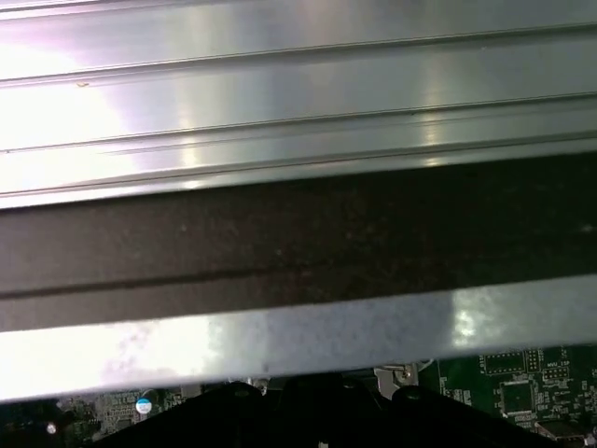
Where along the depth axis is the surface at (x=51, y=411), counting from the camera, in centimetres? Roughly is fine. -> 18cm.
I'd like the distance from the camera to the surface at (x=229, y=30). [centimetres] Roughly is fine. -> 20cm.
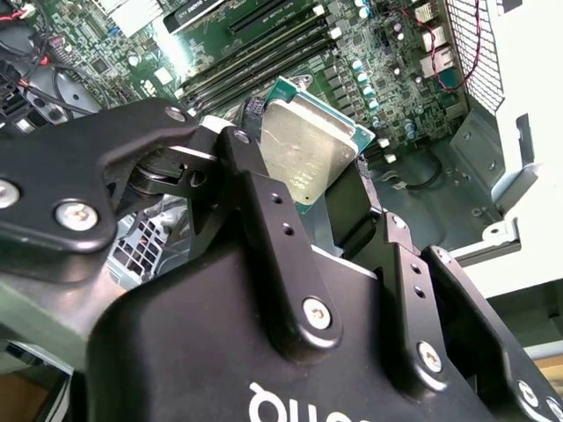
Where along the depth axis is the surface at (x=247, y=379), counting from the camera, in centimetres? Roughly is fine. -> 6cm.
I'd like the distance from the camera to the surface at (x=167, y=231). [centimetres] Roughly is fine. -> 46cm.
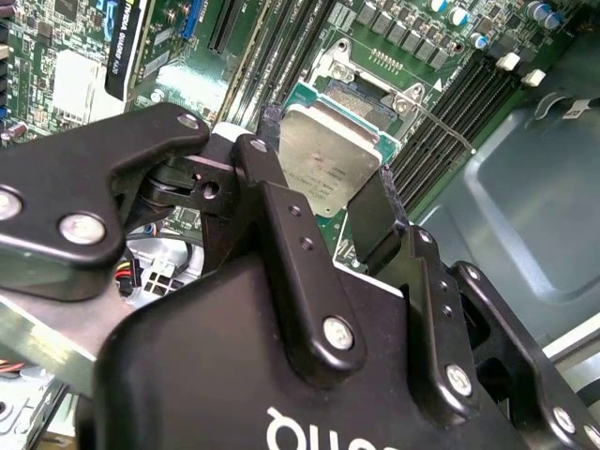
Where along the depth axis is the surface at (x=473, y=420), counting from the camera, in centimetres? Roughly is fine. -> 8cm.
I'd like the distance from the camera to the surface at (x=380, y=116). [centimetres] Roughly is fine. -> 24cm.
